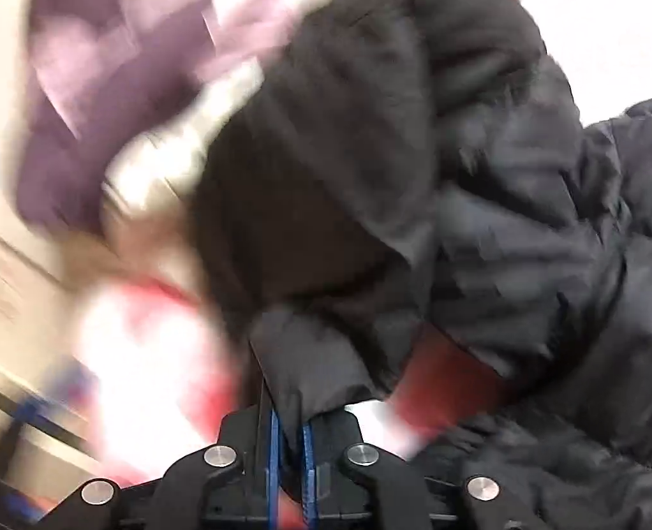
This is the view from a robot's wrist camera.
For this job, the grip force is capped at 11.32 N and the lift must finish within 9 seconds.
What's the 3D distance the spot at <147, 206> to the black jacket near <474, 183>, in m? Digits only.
0.205

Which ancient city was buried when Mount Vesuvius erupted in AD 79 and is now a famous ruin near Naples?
Pompeii

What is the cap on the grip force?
11.32 N

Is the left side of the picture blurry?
Yes, it is blurry.

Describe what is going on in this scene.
A black gripper with blue strips on its jaws is at a black, puffy piece of clothing that fills much of the view. Behind it on the left are blurred purple, pink, silver, red and white things, and a patch of red shows beneath the black fabric.

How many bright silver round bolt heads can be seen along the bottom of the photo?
There are four bright silver round bolt heads.

